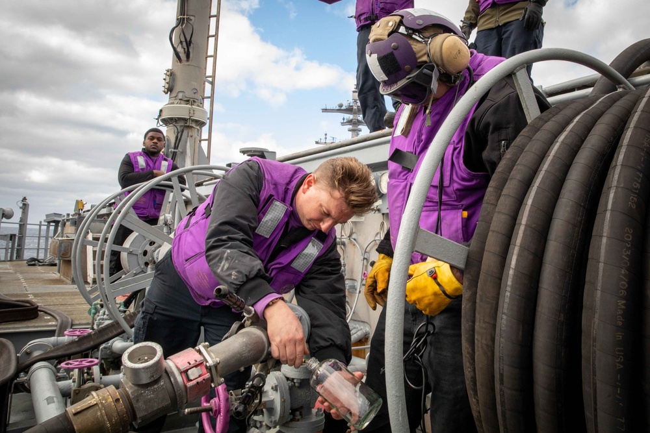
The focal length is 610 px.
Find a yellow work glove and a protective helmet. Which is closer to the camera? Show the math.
Yellow work glove: pixel (431, 286), depth ≈ 153.6 cm
Protective helmet: pixel (415, 53), depth ≈ 180.4 cm
Compare the depths: 153.6 < 180.4
Answer: yellow work glove
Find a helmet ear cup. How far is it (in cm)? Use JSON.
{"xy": [449, 53], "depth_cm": 172.9}
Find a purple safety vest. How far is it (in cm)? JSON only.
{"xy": [454, 169], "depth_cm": 176.3}
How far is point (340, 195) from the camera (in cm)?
184.9
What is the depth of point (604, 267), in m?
1.218
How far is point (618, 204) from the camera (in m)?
1.240
